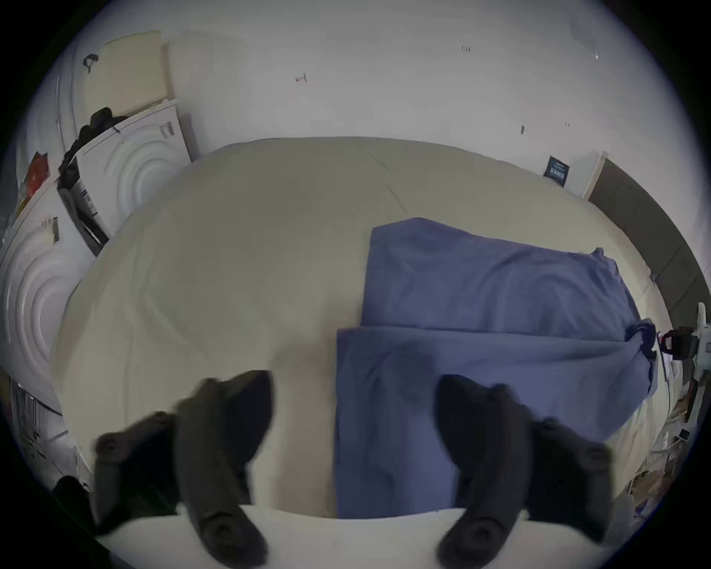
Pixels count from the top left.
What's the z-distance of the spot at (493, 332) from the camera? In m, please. 0.172
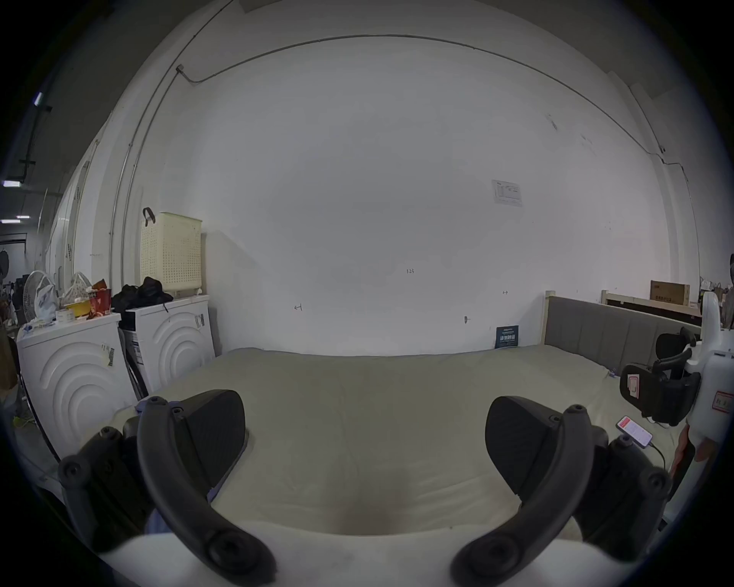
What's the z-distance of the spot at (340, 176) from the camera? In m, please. 1.129
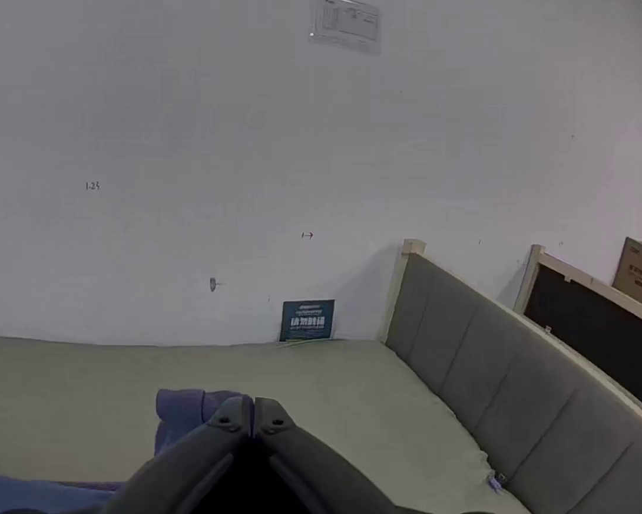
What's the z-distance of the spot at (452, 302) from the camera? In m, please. 0.833
